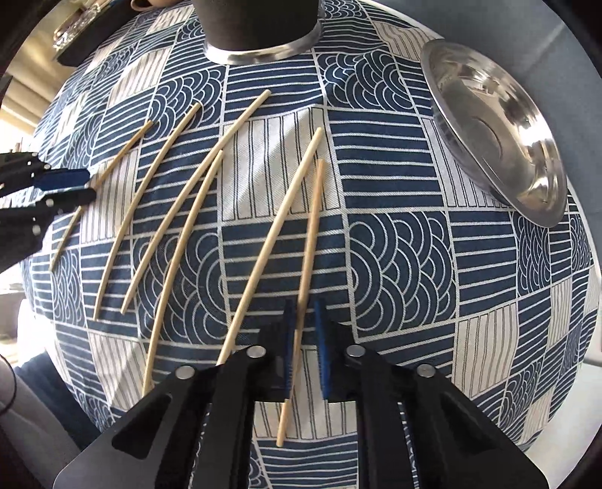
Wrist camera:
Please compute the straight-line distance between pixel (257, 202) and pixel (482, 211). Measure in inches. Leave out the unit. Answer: 6.3
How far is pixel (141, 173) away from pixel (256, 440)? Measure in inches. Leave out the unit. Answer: 8.4
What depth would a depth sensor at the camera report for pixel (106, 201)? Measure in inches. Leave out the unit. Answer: 5.4
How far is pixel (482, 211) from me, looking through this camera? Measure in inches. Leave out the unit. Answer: 5.2
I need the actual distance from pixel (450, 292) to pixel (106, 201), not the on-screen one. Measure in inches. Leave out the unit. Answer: 10.4
